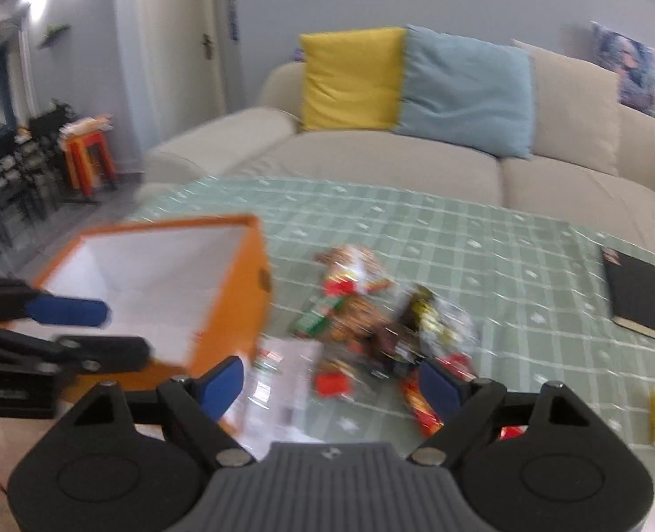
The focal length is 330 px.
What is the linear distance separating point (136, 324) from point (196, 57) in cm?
279.0

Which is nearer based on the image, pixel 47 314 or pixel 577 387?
pixel 47 314

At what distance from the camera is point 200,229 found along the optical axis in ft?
1.244

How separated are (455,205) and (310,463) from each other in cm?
63.6

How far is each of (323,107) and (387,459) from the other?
47.32 inches

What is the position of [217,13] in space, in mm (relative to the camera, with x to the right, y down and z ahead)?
(-977, -2246, 2189)

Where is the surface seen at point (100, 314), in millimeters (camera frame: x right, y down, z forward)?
(-136, 27, 163)

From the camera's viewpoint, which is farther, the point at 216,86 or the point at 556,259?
the point at 216,86

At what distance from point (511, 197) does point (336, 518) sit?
760 millimetres

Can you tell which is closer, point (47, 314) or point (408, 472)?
point (408, 472)

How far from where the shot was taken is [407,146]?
2.914ft

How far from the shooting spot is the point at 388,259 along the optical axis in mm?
476

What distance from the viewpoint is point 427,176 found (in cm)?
71.5

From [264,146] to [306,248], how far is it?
2.195 ft

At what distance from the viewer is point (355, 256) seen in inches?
15.88

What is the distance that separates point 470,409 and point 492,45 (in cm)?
116.2

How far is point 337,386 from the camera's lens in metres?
0.279

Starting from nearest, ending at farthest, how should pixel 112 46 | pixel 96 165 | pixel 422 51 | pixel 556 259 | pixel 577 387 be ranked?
pixel 577 387 → pixel 556 259 → pixel 422 51 → pixel 112 46 → pixel 96 165

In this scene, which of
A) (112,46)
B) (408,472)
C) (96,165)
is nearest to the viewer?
(408,472)

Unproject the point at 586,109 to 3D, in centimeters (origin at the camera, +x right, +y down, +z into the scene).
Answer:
(83.3, -52.3, 73.9)

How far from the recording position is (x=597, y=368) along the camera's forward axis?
0.907ft

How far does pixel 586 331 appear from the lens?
32.2 centimetres

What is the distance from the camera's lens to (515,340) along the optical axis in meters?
0.331
